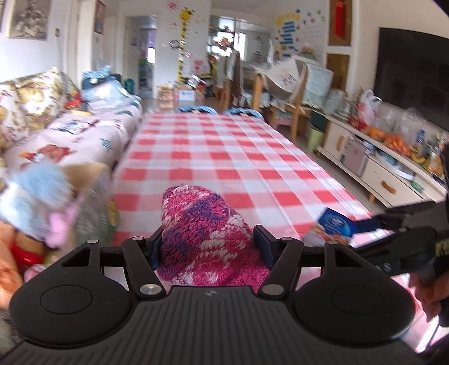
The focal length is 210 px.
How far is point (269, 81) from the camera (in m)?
1.950
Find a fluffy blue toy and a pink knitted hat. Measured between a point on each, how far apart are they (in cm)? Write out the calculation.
Fluffy blue toy: pixel (39, 190), depth ≈ 18.7 cm
Pink knitted hat: pixel (208, 247), depth ≈ 11.5 cm
Offset across the image ≈ 20.9 cm
Depth offset = 18.7 - 11.5 = 7.2 cm
Total distance = √(offset across the image² + depth offset²) = √(20.9² + 7.2²) = 22.1 cm
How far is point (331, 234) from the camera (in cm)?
19.1
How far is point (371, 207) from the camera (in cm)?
113.5
